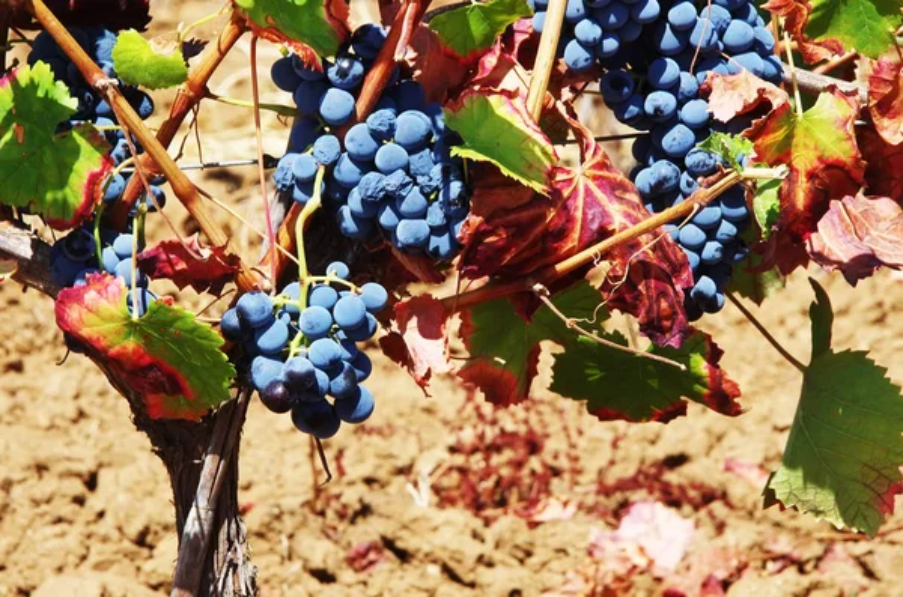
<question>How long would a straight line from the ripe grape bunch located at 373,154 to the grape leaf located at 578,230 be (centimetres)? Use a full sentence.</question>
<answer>Going straight from the ripe grape bunch located at 373,154 to the grape leaf located at 578,230 covers 10.2 centimetres.</answer>
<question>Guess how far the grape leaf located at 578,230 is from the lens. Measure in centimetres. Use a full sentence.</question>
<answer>The camera's distance to the grape leaf located at 578,230 comes out to 84.4 centimetres.</answer>
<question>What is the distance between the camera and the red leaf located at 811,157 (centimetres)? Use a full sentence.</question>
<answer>The red leaf located at 811,157 lies at roughly 85.6 centimetres from the camera.</answer>
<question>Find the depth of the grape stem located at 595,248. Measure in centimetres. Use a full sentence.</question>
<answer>The range from the camera to the grape stem located at 595,248 is 83.3 centimetres.</answer>
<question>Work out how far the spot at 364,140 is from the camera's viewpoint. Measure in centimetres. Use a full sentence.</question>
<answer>The spot at 364,140 lies at roughly 81.6 centimetres from the camera.</answer>
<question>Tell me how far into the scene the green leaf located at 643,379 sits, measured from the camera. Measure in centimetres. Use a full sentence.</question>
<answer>In this image, the depth of the green leaf located at 643,379 is roughly 94.9 centimetres.</answer>
